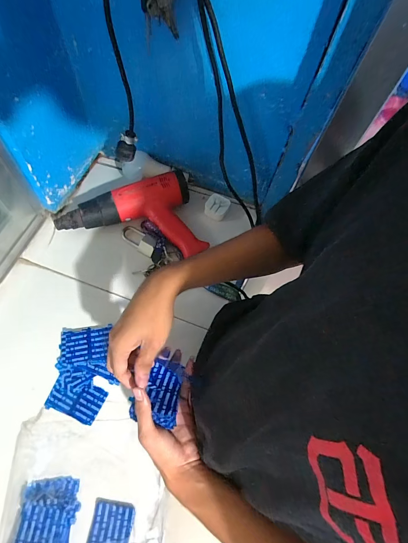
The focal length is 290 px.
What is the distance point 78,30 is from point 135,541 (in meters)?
0.767

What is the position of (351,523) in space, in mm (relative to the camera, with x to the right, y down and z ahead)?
(85, 148, 177)

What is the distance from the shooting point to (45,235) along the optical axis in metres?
0.572

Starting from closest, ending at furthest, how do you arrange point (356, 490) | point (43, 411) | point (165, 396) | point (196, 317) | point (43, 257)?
1. point (356, 490)
2. point (165, 396)
3. point (43, 411)
4. point (43, 257)
5. point (196, 317)

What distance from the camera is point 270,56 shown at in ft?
1.310

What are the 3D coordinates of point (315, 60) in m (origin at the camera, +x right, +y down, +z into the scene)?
(0.142, -0.274, 0.396)

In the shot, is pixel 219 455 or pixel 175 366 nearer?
pixel 219 455

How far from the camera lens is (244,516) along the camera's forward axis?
324 millimetres

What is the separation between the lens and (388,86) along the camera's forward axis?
0.353 m

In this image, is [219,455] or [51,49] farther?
[51,49]

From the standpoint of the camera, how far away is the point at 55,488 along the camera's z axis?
40.2cm

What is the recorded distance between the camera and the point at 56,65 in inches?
19.17

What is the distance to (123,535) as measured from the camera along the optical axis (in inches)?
15.36

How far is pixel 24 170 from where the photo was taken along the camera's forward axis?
505 millimetres

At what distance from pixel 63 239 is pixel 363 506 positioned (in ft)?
1.903

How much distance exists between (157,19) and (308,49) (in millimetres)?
197

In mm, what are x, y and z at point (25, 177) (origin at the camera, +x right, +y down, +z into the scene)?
(-332, -173, 524)

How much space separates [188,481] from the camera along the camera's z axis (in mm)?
348

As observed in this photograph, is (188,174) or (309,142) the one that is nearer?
(309,142)

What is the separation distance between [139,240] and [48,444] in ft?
1.242

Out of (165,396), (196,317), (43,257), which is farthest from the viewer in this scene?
(196,317)

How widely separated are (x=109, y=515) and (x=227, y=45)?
66.0cm

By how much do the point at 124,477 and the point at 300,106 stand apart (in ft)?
2.001
